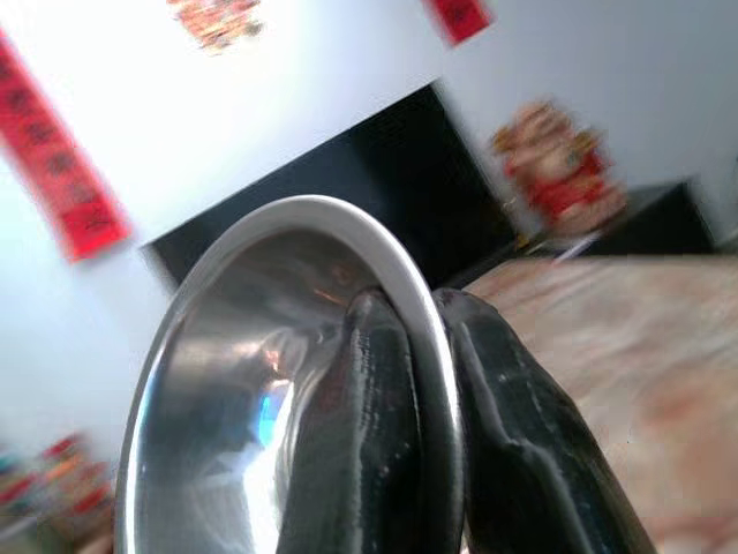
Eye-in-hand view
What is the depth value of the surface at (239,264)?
roughly 139 millimetres
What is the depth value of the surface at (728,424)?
roughly 331 millimetres
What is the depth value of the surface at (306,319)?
roughly 146 millimetres
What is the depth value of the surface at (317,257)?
roughly 126 millimetres
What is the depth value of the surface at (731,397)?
roughly 351 millimetres
